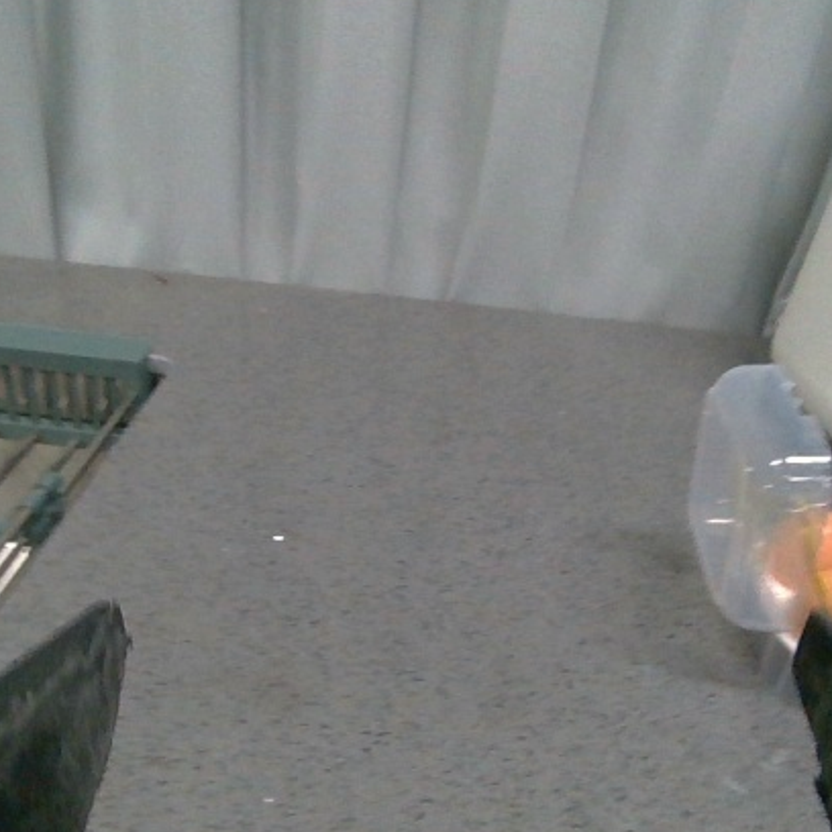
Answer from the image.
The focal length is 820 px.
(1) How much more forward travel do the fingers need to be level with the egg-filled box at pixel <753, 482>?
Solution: About 19.3 cm.
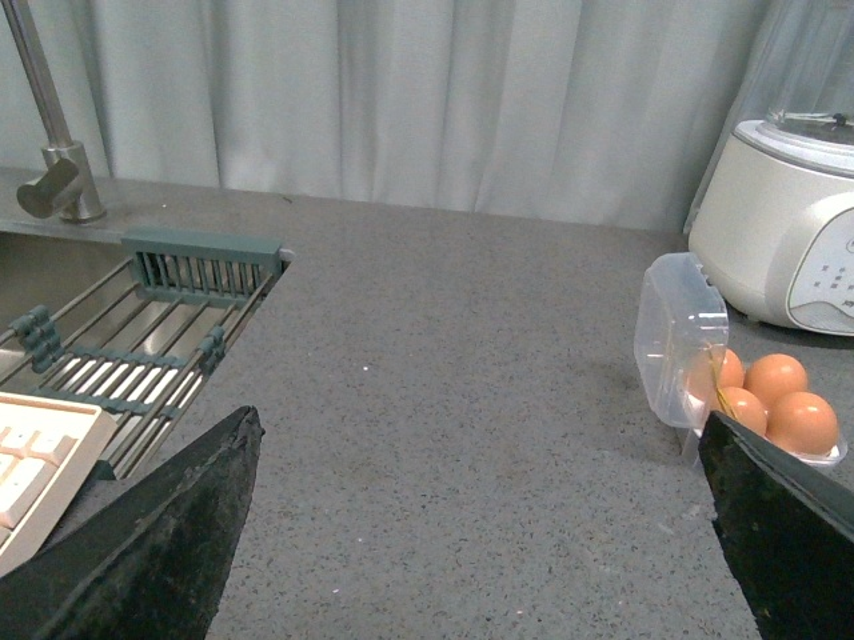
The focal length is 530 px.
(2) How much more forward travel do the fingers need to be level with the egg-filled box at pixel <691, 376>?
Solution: About 19.0 cm.
